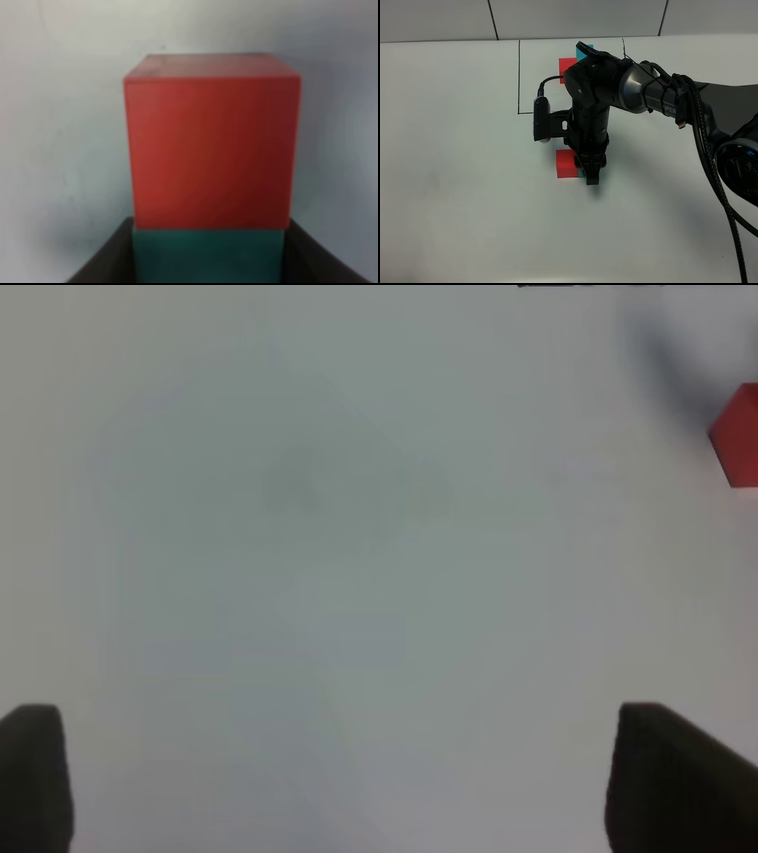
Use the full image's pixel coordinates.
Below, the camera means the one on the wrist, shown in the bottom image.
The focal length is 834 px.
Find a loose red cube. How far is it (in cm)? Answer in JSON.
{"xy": [737, 438], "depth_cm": 44.0}
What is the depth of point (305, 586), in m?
0.40
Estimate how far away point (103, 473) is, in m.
0.42
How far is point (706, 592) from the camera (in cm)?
40.6
